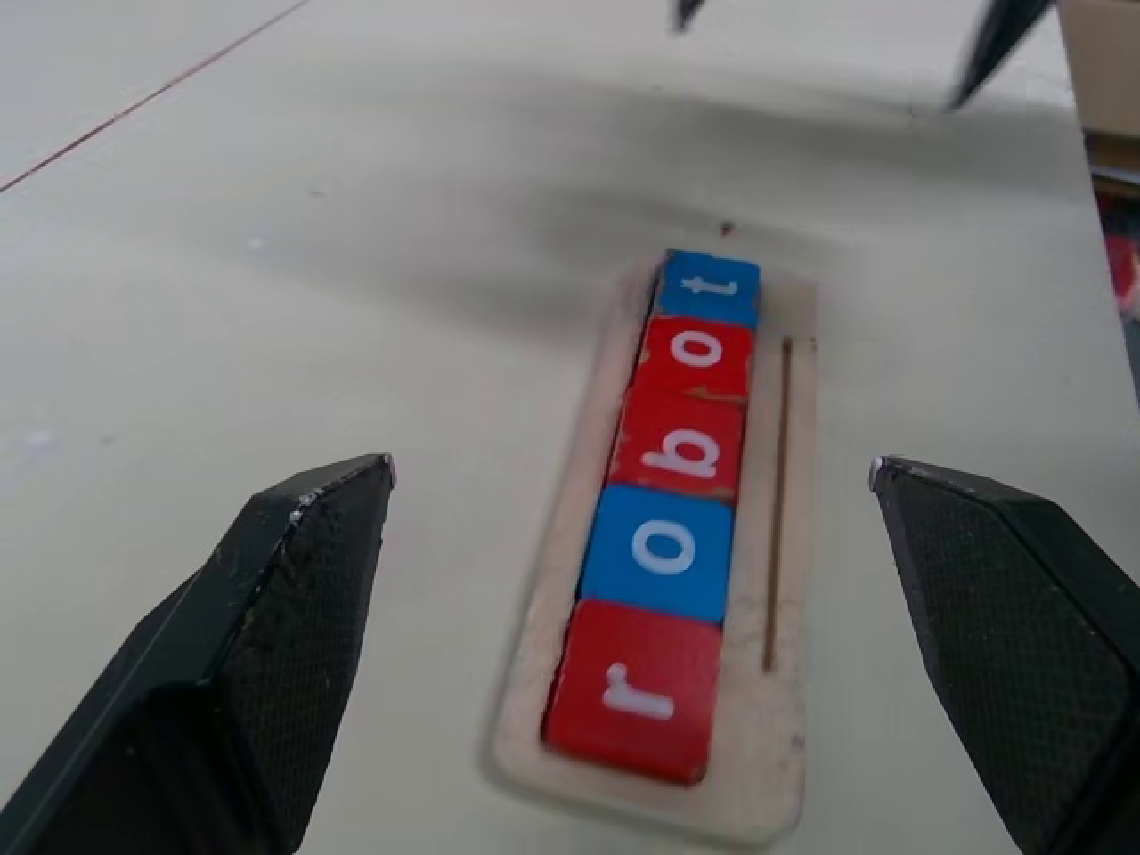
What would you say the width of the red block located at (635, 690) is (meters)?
0.030
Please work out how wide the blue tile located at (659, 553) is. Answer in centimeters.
3.1
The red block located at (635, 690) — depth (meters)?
0.135
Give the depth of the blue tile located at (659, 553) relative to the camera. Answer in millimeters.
155
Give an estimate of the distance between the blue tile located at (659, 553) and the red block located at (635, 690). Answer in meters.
0.031
